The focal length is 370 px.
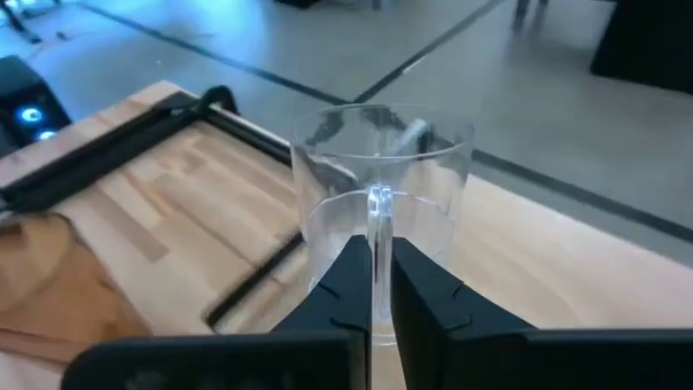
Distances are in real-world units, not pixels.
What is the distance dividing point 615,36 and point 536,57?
1.472 feet

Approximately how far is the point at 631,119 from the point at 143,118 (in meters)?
2.237

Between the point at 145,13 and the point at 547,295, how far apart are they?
442.8cm

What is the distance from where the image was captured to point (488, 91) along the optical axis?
218.4 centimetres

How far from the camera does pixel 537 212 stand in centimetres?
25.3

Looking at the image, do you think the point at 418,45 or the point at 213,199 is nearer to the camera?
the point at 213,199

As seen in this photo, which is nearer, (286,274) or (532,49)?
(286,274)

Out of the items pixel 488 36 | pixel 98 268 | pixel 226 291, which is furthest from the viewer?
pixel 488 36

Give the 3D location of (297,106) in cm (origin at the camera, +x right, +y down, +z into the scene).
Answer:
(-29.2, -53.4, 224.7)

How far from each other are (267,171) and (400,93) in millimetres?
1860

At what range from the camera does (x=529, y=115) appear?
6.535ft

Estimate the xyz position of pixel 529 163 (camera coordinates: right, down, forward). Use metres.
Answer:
(0.860, -0.148, 1.738)

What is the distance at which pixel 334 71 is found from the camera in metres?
2.493

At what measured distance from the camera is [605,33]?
205.4 centimetres

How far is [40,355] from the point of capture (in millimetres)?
263

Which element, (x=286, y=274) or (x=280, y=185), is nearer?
(x=286, y=274)

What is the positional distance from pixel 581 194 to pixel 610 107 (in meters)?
0.753

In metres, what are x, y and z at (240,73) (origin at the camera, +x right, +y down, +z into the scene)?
(-0.736, -0.841, 2.592)

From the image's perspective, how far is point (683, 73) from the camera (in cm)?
196.3

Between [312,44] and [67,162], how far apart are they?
8.272ft

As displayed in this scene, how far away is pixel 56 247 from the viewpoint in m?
0.293

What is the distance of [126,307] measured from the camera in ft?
1.053

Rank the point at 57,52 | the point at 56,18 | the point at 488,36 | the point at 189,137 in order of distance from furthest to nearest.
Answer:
1. the point at 56,18
2. the point at 57,52
3. the point at 488,36
4. the point at 189,137
